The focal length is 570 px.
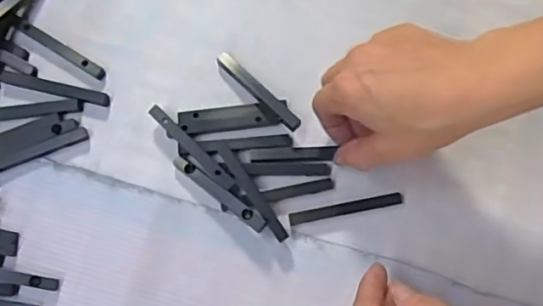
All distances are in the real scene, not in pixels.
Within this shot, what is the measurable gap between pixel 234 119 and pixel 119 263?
12.3 centimetres

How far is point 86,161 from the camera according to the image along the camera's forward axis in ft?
1.285

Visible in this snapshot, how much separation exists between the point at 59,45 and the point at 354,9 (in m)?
0.212

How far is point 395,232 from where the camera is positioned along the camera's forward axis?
0.386 m

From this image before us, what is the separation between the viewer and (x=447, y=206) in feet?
1.277

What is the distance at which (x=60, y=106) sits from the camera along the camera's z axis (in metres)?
0.394

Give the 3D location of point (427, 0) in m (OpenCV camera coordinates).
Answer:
(0.114, -0.112, 0.421)

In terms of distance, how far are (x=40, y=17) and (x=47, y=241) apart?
0.159 metres

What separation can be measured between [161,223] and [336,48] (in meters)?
0.173

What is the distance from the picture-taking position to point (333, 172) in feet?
1.287

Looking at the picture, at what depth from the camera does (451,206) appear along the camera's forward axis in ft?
1.279

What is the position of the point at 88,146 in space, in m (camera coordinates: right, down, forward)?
(-0.126, -0.004, 0.394)

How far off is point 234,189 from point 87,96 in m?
0.122

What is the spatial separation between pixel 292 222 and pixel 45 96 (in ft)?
0.626

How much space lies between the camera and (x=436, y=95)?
30.1 centimetres

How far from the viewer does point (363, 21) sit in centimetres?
41.6

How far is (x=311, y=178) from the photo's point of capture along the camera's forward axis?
0.390 metres

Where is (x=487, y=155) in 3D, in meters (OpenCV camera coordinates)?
(0.149, 0.001, 0.397)
